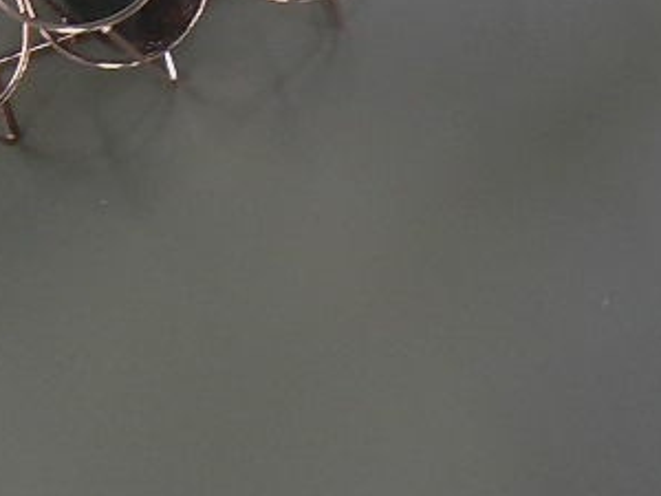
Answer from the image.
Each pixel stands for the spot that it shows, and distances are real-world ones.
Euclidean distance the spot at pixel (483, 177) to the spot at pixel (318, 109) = 9 cm.
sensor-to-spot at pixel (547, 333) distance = 50 cm.
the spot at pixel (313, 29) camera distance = 52 cm.
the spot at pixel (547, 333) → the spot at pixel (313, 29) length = 19 cm.
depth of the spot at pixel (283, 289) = 52 cm.
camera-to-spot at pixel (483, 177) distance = 51 cm.
